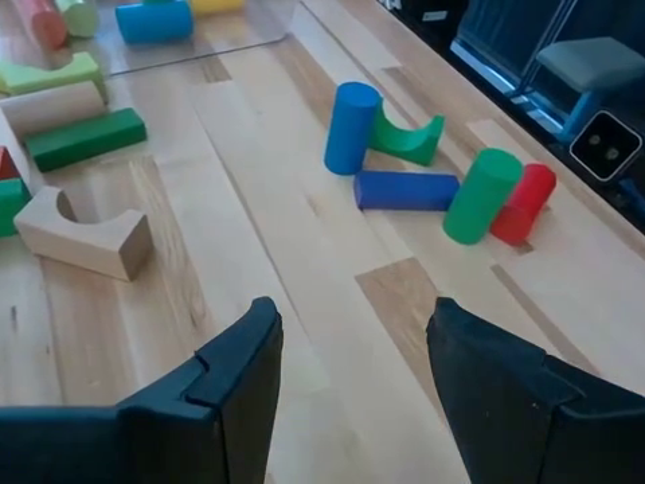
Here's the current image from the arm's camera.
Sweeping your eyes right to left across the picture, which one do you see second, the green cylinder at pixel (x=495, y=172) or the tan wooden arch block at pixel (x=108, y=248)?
The tan wooden arch block
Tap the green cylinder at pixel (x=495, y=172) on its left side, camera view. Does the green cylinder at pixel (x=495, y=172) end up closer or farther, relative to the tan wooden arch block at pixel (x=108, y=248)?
Farther
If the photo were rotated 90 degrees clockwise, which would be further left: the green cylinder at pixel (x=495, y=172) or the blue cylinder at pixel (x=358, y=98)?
The green cylinder
